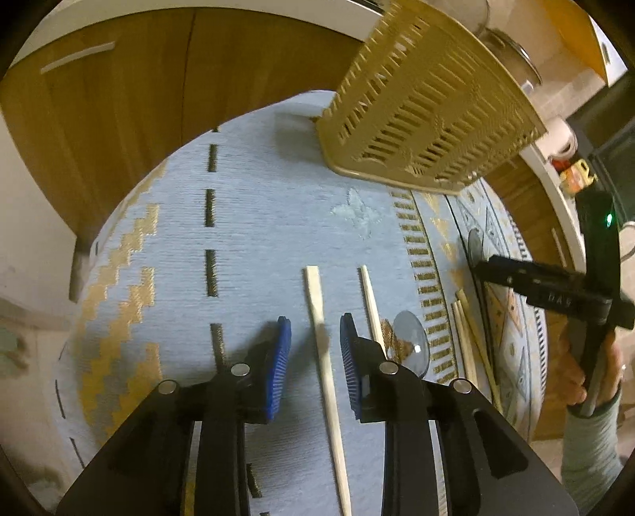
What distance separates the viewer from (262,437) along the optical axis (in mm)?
105

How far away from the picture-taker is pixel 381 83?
11.3 centimetres

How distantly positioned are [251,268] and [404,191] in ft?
0.511

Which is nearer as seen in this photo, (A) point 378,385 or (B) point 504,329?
(A) point 378,385

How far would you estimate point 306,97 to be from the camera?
0.215 meters

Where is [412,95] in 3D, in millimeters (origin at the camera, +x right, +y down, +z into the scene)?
(58, -101, 114)

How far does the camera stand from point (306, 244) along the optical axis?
0.152 m

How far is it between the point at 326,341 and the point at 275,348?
0.050 metres

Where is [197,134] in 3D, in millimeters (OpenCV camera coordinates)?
(-200, -216, 334)

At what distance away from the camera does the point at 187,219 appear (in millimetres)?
128

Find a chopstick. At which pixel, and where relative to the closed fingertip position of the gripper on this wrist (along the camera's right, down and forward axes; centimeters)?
[322,341], offset (0.4, 1.0, 0.5)

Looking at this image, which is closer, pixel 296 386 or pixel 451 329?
pixel 296 386

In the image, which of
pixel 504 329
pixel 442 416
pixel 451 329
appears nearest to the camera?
pixel 442 416

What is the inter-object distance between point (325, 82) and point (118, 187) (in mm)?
452

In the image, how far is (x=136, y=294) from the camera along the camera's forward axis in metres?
0.104

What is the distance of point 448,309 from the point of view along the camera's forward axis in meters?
0.184

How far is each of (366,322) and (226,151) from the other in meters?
0.151

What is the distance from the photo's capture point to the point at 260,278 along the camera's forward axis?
13.5 cm

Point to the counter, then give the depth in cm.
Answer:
(254,238), 14.1 cm
